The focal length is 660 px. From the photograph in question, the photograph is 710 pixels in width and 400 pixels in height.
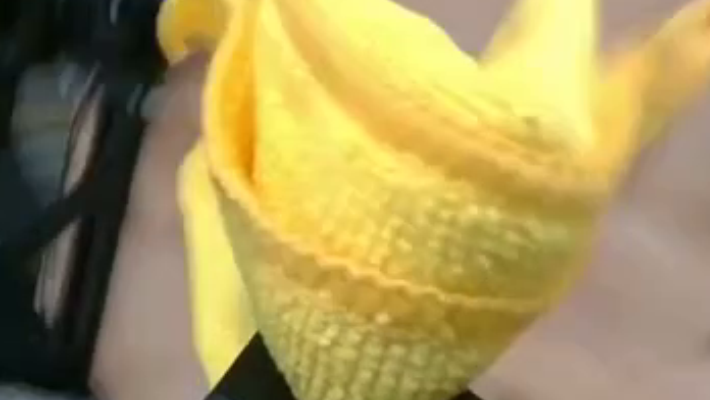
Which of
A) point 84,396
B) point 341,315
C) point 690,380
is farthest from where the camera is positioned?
point 84,396

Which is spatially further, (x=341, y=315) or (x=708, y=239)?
(x=708, y=239)

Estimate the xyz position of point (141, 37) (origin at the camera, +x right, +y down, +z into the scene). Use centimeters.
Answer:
(-19.2, -14.6, 57.8)

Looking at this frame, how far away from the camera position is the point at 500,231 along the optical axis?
0.076 meters

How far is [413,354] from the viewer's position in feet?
0.240

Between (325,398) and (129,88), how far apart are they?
56.9 centimetres

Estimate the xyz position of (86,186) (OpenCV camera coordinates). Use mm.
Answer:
(-256, -13, 602)

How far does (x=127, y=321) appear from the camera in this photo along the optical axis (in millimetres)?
610

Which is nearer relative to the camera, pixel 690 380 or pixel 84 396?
pixel 690 380

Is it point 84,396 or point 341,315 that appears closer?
point 341,315

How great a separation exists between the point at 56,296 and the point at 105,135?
200mm

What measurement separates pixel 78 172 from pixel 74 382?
222 millimetres

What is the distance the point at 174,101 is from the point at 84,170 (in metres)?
0.153

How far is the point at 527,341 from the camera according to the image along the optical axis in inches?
12.85

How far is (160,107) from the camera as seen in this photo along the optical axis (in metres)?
0.591

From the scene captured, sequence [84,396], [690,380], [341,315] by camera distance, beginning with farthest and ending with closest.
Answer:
[84,396]
[690,380]
[341,315]

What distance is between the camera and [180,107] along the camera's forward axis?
0.565 metres

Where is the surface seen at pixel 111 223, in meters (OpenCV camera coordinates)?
(-0.241, 0.023, 0.624)

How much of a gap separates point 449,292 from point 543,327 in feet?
0.865

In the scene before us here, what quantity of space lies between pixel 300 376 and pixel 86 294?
62.6 centimetres

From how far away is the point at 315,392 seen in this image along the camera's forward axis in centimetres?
7.3

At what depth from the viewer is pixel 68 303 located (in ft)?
2.176

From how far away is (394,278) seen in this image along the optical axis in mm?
73
